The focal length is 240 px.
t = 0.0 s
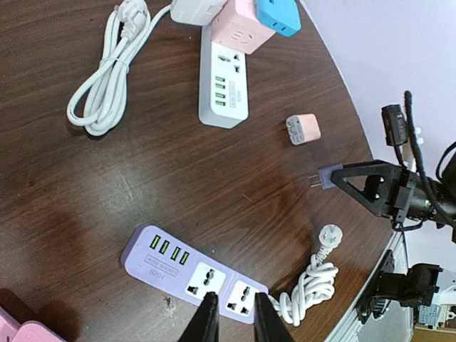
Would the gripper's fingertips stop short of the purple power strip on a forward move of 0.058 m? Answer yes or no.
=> yes
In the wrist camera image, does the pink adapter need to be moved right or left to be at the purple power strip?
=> left
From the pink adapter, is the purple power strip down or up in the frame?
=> down
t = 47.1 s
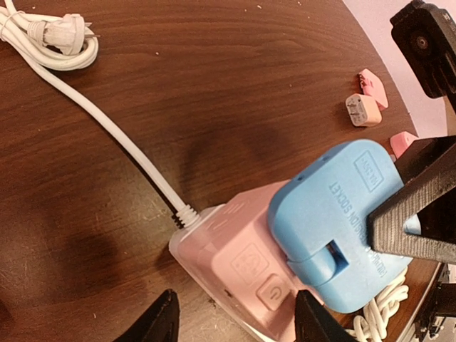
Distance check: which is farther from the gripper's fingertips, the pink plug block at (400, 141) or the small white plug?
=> the pink plug block
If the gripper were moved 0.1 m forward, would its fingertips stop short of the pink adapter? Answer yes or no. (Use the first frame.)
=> yes
